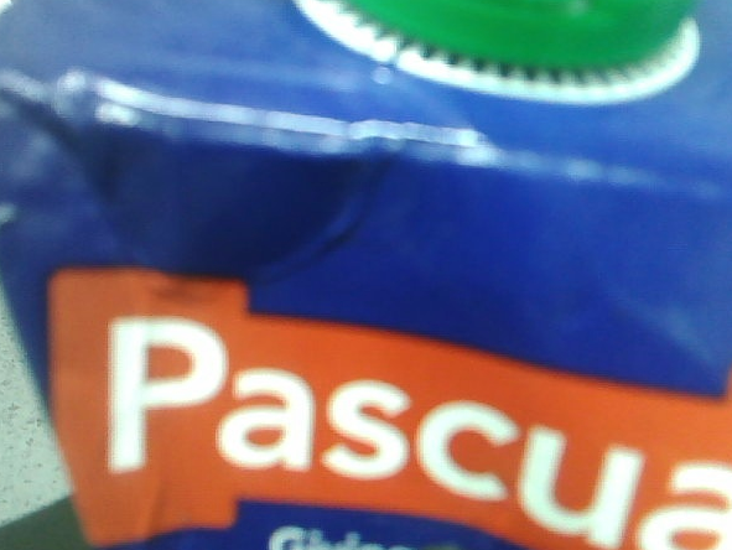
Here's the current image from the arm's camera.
Q1. Compute the depth of the point at (x=352, y=171) in camera coordinates.
A) 104 millimeters B) 63 millimeters
A1. B

Q2. Who is nearer to the camera, the point at (x=675, y=333) or the point at (x=517, y=10)?
A) the point at (x=675, y=333) B) the point at (x=517, y=10)
A2. A

Q3. depth from camera for the point at (x=389, y=175)
A) 94 millimeters B) 64 millimeters
A3. B

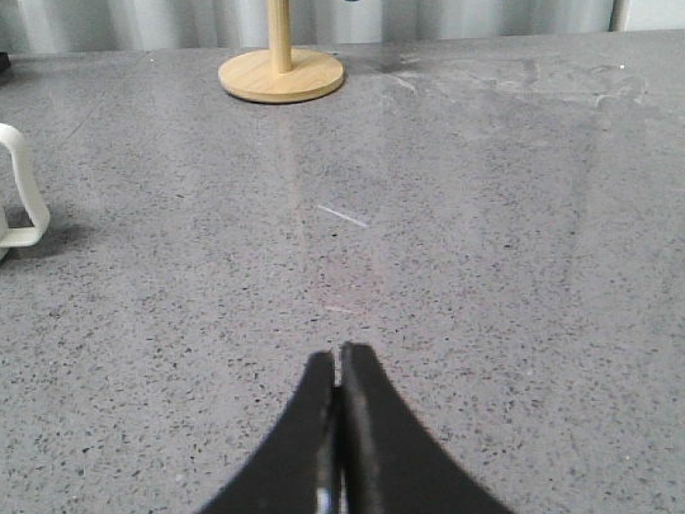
Q4. Compute the depth of the point at (x=268, y=76) in camera coordinates.
A) 612 millimeters B) 1846 millimeters C) 3205 millimeters D) 1063 millimeters
A4. A

Q5. Who is nearer to the camera, the point at (x=3, y=185) or the point at (x=398, y=236)?
A) the point at (x=3, y=185) B) the point at (x=398, y=236)
A5. B

Q6. depth from camera for the point at (x=575, y=78)
A) 618 millimeters B) 330 millimeters C) 177 millimeters
A6. A

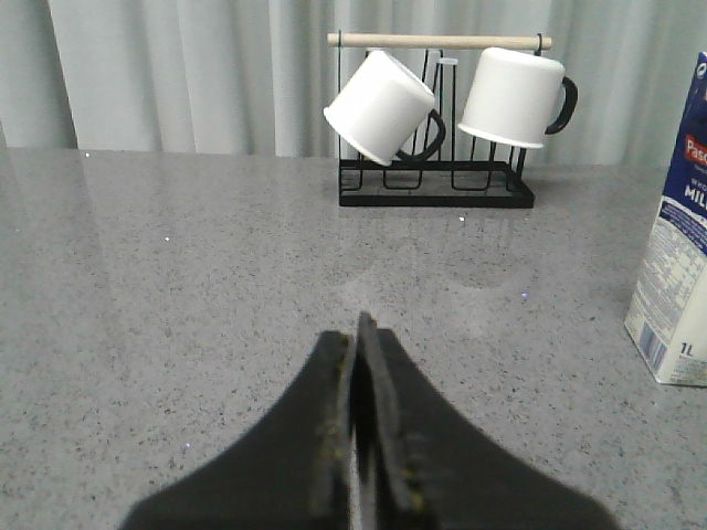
Q7. Compute the depth of the point at (x=486, y=125) in camera coordinates.
A) 1210 millimeters B) 561 millimeters
A7. B

Q8. Who is nearer to the camera, the point at (x=116, y=420) or the point at (x=619, y=331)?
A) the point at (x=116, y=420) B) the point at (x=619, y=331)
A8. A

Q9. depth from camera for the point at (x=576, y=179)
A) 403 millimeters B) 724 millimeters
A9. B

